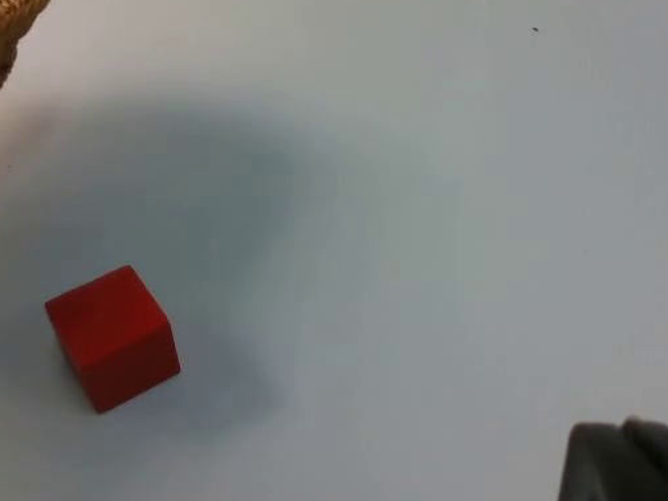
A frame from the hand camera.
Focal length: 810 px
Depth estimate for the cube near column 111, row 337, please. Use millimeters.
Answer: 408 mm
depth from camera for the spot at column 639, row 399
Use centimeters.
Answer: 44.6 cm
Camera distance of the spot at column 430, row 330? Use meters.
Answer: 0.476 m
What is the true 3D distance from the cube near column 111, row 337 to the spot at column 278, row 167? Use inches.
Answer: 8.1 in
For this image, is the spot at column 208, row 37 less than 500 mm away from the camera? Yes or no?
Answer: no
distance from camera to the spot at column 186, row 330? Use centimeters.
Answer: 47.5 cm
